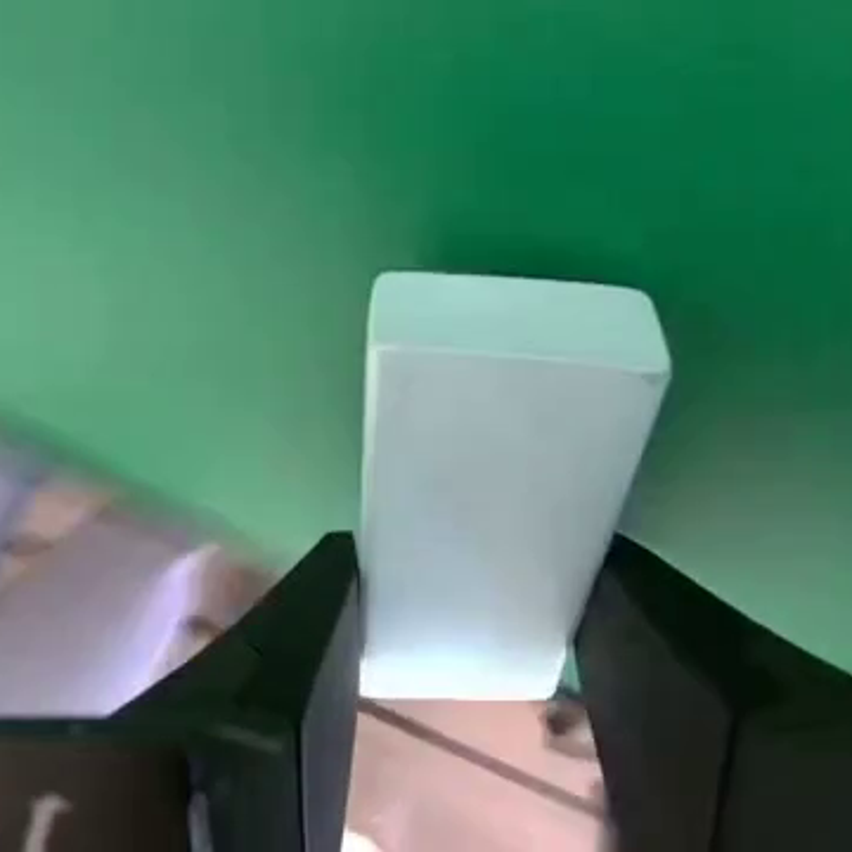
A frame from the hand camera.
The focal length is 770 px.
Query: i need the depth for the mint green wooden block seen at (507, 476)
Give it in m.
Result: It's roughly 0.086 metres from the lens.
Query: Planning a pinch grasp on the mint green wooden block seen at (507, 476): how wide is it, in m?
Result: Probably around 0.030 metres.
